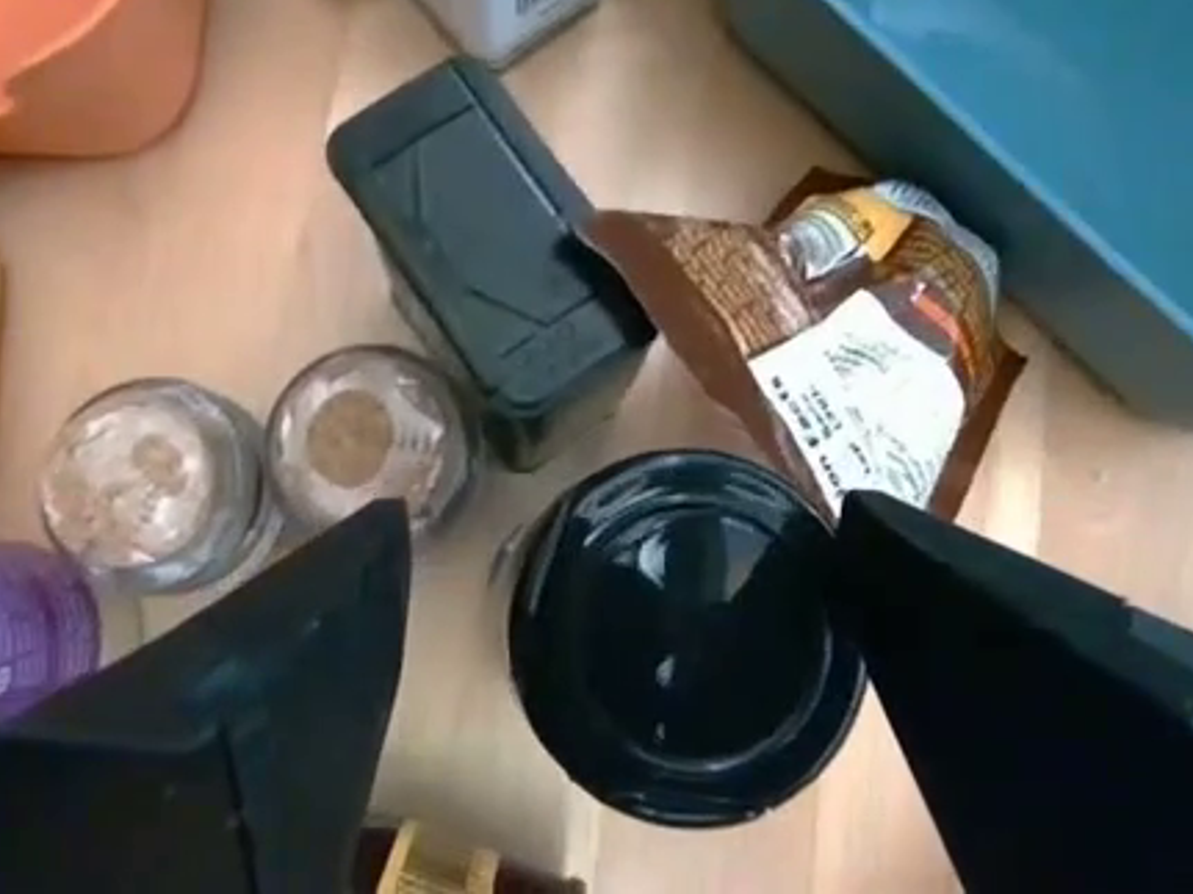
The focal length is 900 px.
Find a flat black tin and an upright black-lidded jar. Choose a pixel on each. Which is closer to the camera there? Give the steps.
Flat black tin: pixel (488, 258), depth ≈ 14.2 cm
Upright black-lidded jar: pixel (685, 632), depth ≈ 10.7 cm
Comparison: 10.7 < 14.2
Answer: upright black-lidded jar
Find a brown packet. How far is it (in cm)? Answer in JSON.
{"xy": [837, 339], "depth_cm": 16.8}
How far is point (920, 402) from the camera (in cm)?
17.2
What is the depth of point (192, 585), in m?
0.166
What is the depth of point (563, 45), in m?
0.236
